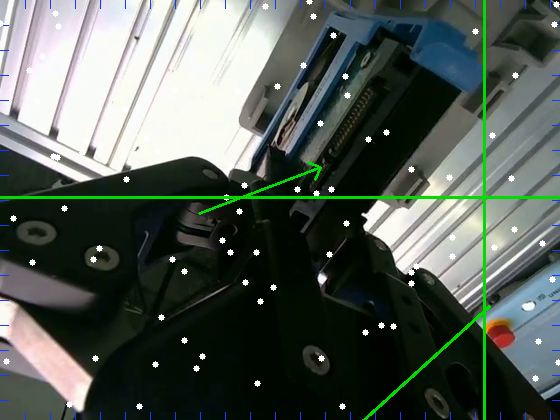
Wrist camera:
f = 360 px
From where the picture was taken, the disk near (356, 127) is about 4.4 inches away.
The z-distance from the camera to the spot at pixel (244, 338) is 2.8 inches.
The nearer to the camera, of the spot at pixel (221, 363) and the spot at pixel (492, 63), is the spot at pixel (221, 363).
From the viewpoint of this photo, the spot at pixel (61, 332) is 2.4 inches away.
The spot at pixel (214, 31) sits 12.7 inches from the camera.
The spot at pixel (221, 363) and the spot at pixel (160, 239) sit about 1.8 inches from each other.
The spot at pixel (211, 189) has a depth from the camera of 4.2 inches.
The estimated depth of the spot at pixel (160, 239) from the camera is 3.9 inches.
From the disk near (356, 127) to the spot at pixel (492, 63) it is 11.6 inches.
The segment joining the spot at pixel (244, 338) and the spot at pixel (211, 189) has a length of 1.9 inches.
